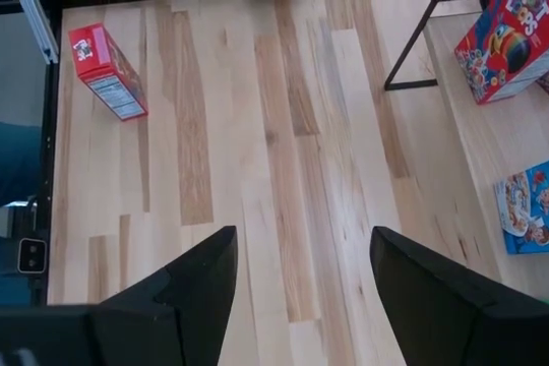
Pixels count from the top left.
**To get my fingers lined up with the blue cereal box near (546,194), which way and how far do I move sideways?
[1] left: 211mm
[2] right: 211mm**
2

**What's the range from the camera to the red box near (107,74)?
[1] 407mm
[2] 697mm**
1

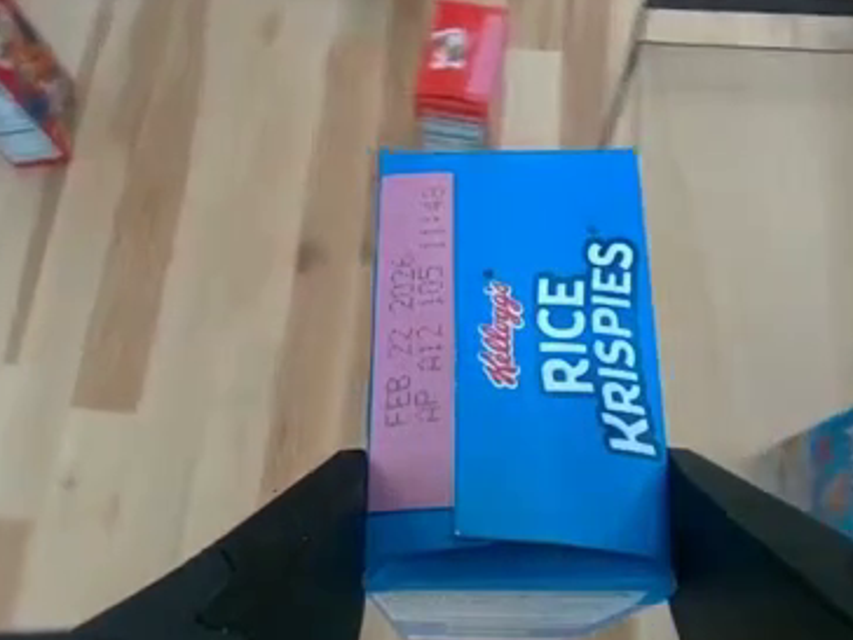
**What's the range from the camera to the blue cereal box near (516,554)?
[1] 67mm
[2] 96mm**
2

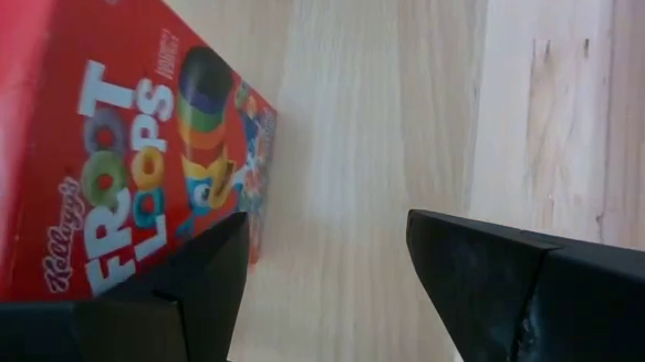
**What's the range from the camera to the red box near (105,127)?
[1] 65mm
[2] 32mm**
1

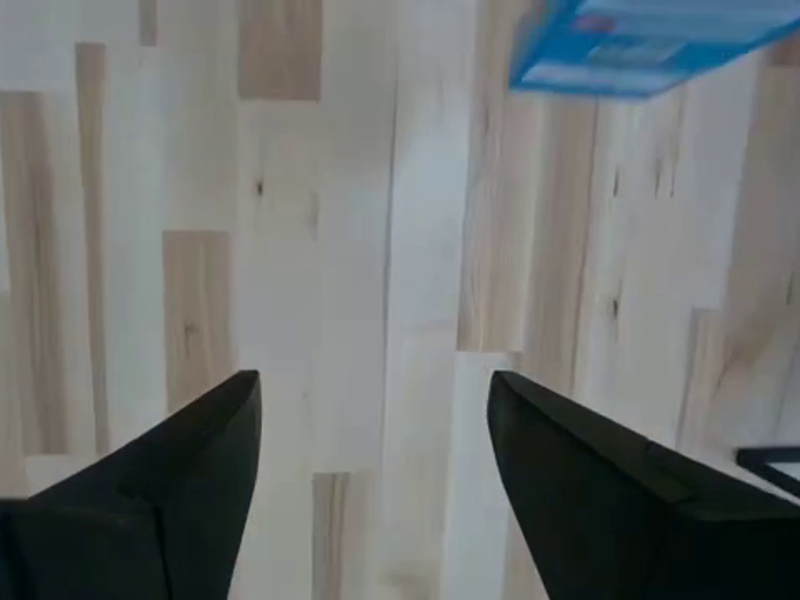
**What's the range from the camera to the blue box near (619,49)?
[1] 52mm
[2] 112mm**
2

